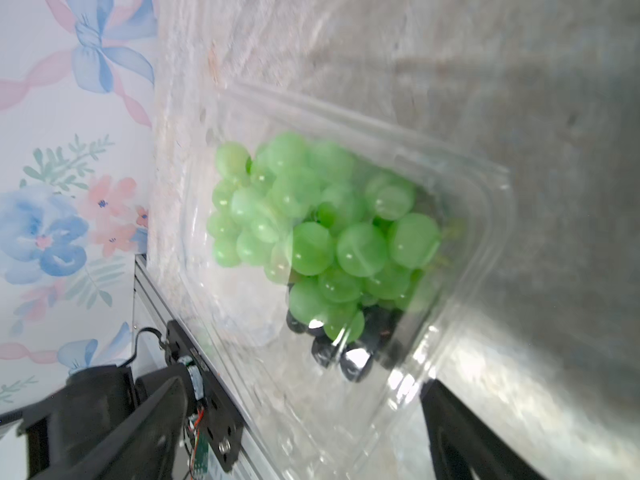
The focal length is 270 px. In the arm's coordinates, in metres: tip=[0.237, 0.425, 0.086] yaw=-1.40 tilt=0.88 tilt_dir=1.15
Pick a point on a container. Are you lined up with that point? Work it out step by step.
Container: at (320, 421)
Where the gripper would land if lowered vertically: (411, 338)
Offset right in the image ≈ -0.070 m
Offset up in the image ≈ -0.076 m
Image right, in the arm's axes = (cos(yaw), sin(yaw)) = (cos(-1.40), sin(-1.40)) = (0.170, -0.985)
Image up, in the arm's axes = (-sin(yaw), cos(yaw)) = (0.985, 0.170)
Move = offset right · image right + offset up · image up = -0.070 · (0.170, -0.985) + (-0.076) · (0.985, 0.170) = (-0.087, 0.056) m
Target = tip + move = (0.237, 0.425) + (-0.087, 0.056) = (0.150, 0.481) m
Length of the move = √((-0.087)² + 0.056²) = 0.103 m
Lined up (within 0.02 m)? 0.103 ≥ 0.02, so no
